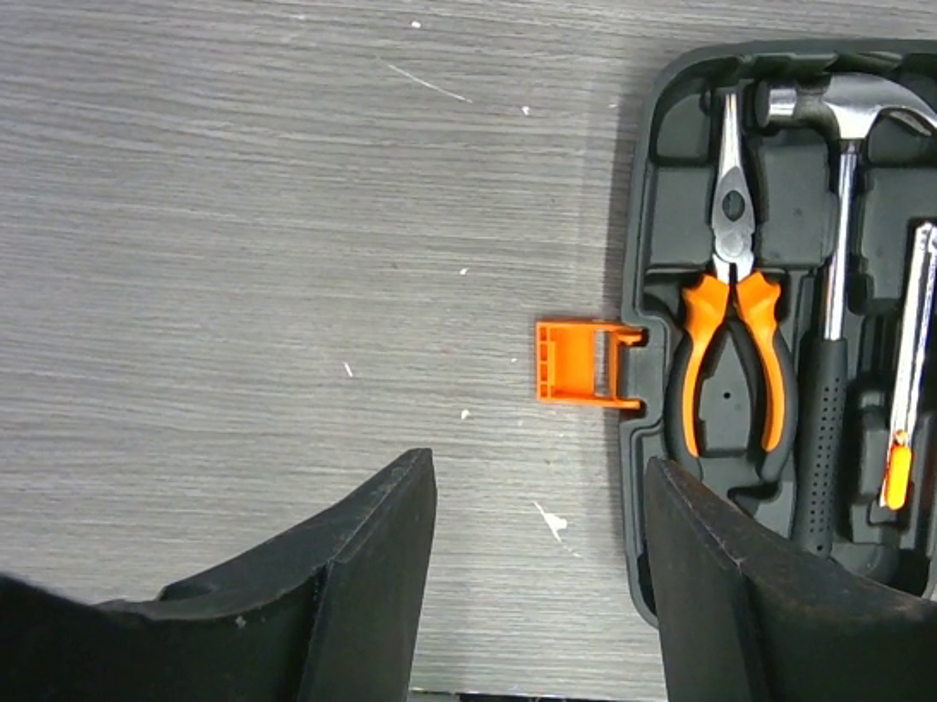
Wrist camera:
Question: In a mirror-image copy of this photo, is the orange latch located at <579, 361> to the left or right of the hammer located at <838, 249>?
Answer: right

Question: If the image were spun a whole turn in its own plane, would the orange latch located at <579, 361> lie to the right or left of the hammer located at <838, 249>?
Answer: left

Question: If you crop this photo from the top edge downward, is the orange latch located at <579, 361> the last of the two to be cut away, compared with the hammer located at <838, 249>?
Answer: yes

